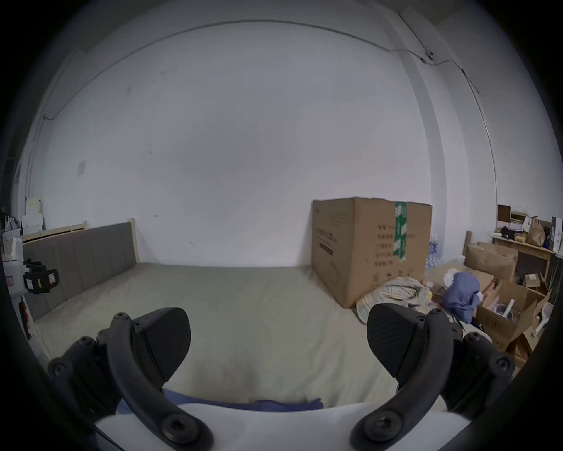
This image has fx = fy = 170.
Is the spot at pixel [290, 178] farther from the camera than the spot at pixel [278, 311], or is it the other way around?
spot at pixel [290, 178]

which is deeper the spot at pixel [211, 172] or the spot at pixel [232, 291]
spot at pixel [211, 172]

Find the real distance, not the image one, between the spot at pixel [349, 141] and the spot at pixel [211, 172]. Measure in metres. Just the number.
1.111

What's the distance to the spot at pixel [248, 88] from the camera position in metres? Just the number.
1.047

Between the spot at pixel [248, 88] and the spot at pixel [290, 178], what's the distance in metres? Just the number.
0.857

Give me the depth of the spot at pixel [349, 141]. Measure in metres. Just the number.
1.180

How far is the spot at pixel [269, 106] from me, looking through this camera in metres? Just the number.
1.086

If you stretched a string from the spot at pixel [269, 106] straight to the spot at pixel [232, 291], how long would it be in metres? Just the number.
1.318

